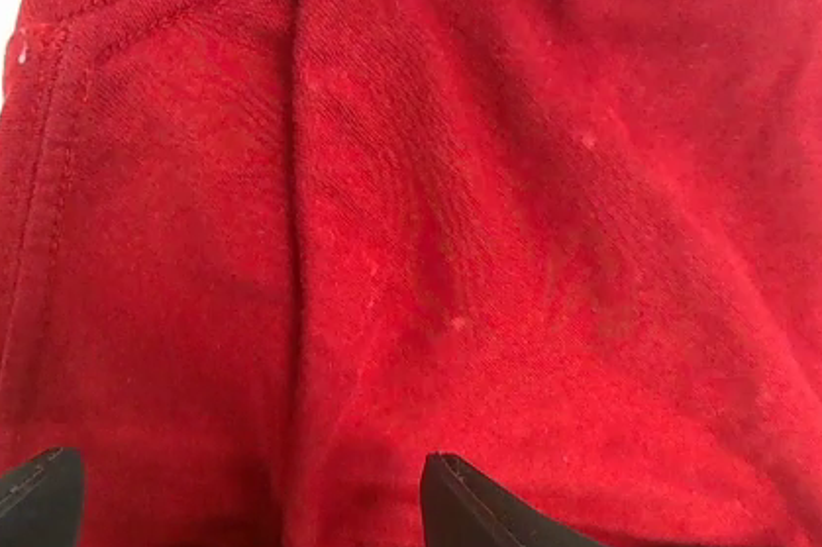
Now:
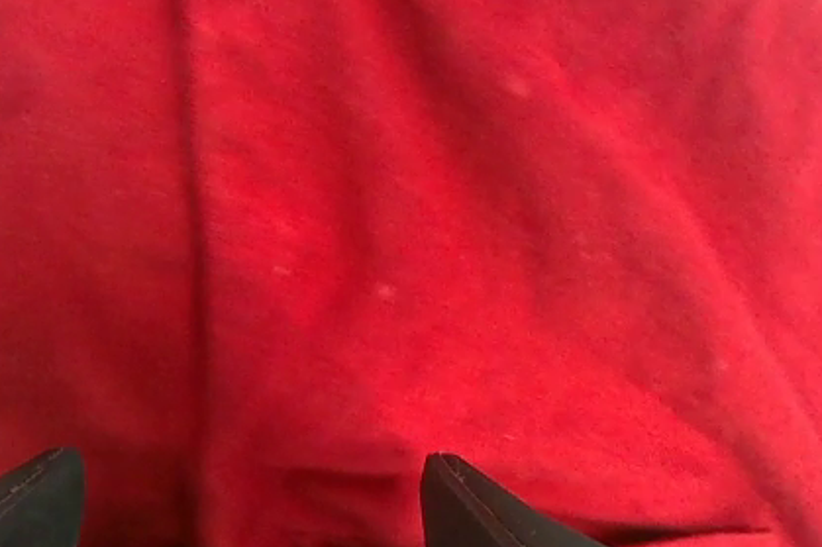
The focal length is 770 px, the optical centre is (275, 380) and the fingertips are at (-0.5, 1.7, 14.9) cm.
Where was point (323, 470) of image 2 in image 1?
[395, 485]
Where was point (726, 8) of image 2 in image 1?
[777, 70]
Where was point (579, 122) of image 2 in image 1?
[640, 171]
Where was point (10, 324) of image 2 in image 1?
[126, 348]
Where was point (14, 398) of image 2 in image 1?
[121, 415]
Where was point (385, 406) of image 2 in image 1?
[453, 428]
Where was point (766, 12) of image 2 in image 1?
[813, 74]
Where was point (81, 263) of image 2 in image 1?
[192, 295]
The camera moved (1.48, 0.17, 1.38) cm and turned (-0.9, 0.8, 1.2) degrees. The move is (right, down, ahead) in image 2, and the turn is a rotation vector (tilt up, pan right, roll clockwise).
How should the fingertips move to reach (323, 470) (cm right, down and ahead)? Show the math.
Match in image 1: (395, 485)
Lens distortion: small
Corrected for the turn = (395, 485) rotated by (0.9, -0.8, -1.2) degrees = (386, 470)
Parallax in x = 386 - 323 = 63 px
Pixels from centre = 386 - 275 = 111 px
Depth = (focal length * move right - pixels from centre * move ahead) / parallax = (770 * 1.48 - 111 * 1.38) / 63 = (1139.6 - 153.18) / 63 = 986.42 / 63 = 15.7 cm
Right of the camera = (x - centre x) * depth / focal length = (323 - 275) * 15.7 / 770 = 1.0 cm
Down from the camera = (y - centre y) * depth / focal length = (470 - 380) * 15.7 / 770 = 1.8 cm
Offset = (right, down, depth) - fingertips = (1.0, 1.8, 15.7) - (-0.5, 1.7, 14.9) = (1.5, 0.1, 0.8) cm
If I closed now, would that point be between the fingertips? yes
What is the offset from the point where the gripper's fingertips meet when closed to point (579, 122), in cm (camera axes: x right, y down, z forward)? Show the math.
Match in image 1: (640, 171)
Lens distortion: small
Corrected for the turn = (640, 171) rotated by (0.9, -0.8, -1.2) degrees = (624, 152)
Parallax in x = 624 - 579 = 45 px
Pixels from centre = 624 - 275 = 349 px
Depth = (focal length * move right - pixels from centre * move ahead) / parallax = (770 * 1.48 - 349 * 1.38) / 45 = (1139.6 - 481.62) / 45 = 657.98 / 45 = 14.6 cm
Right of the camera = (x - centre x) * depth / focal length = (579 - 275) * 14.6 / 770 = 5.8 cm
Down from the camera = (y - centre y) * depth / focal length = (122 - 380) * 14.6 / 770 = -4.9 cm
Offset = (right, down, depth) - fingertips = (5.8, -4.9, 14.6) - (-0.5, 1.7, 14.9) = (6.3, -6.6, -0.3) cm
If I closed now, would that point be between the fingertips? no
